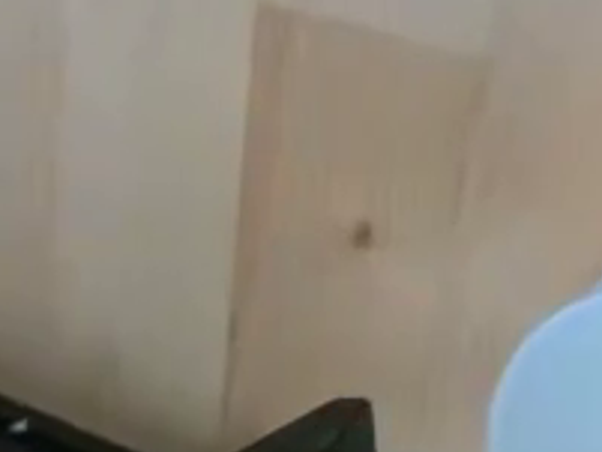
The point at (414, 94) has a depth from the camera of 18 centimeters.
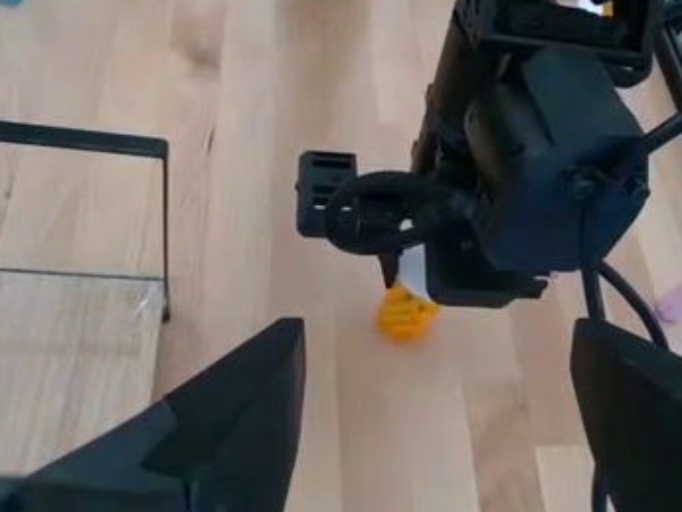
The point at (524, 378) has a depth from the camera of 48 centimeters.
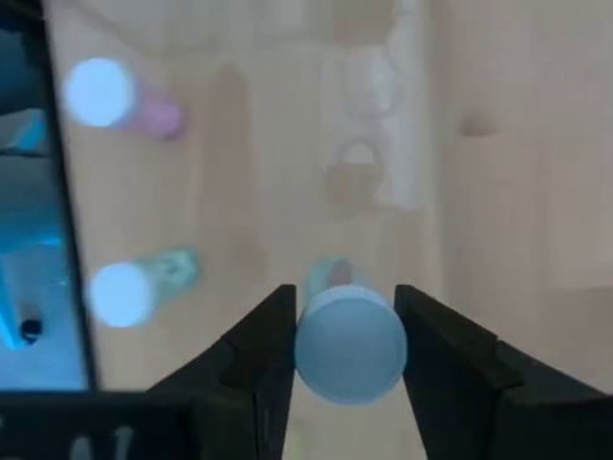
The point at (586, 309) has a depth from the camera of 25 centimeters.
